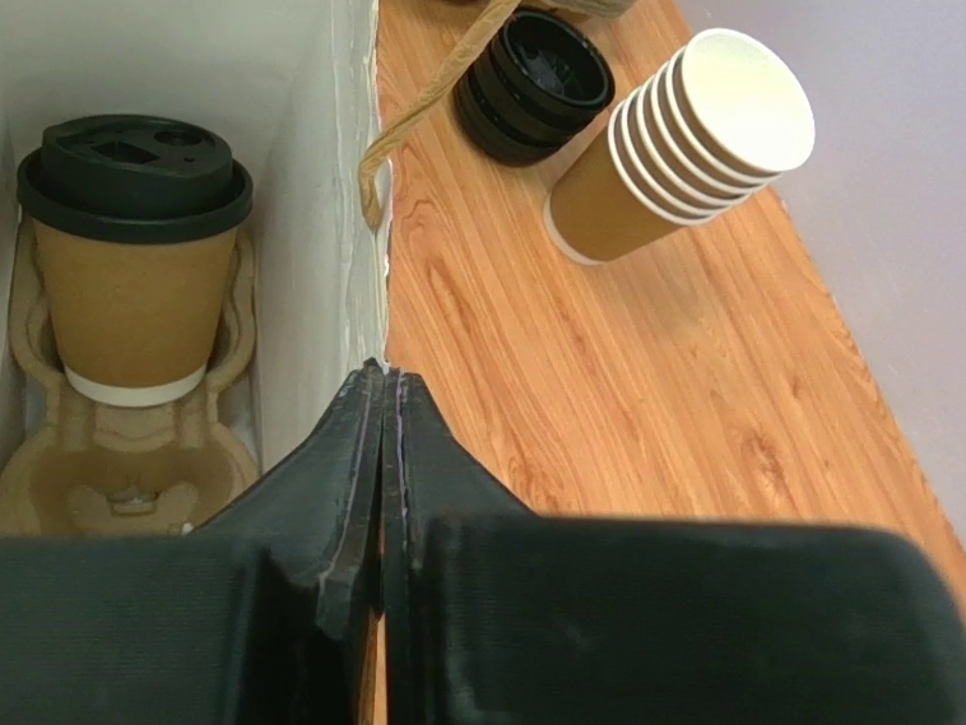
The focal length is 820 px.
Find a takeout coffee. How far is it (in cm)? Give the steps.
Pixel: (134, 292)
Opposite edges: (135, 115), (135, 405)
Size in pixels = 405 - 115 = 290 px
Physical size ≈ 11.8 cm
Distance from the camera = focal length * physical size / size in pixels = 820 * 11.8 / 290 = 33.4 cm
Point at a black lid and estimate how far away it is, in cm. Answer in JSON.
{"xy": [134, 170], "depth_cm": 28.5}
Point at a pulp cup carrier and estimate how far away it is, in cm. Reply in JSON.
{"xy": [122, 483], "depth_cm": 34.6}
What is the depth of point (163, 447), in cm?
34.6
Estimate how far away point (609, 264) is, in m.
0.57
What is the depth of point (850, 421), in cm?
60.8
